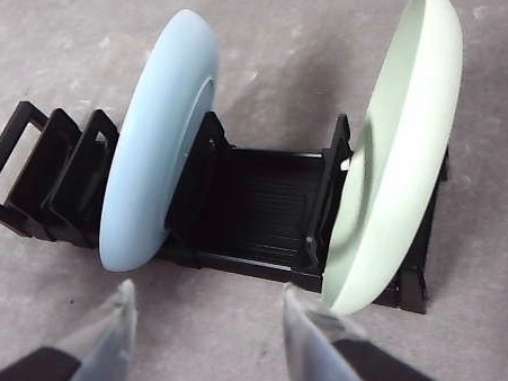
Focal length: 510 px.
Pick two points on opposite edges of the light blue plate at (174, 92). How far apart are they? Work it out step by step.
Real size ~ 17.7 cm
Edge pixels: (113, 270), (201, 19)
Size in the image = sqrt((201 - 113)**2 + (270 - 19)**2) = 266 px
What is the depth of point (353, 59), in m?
0.483
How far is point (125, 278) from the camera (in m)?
0.462
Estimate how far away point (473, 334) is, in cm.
33.1
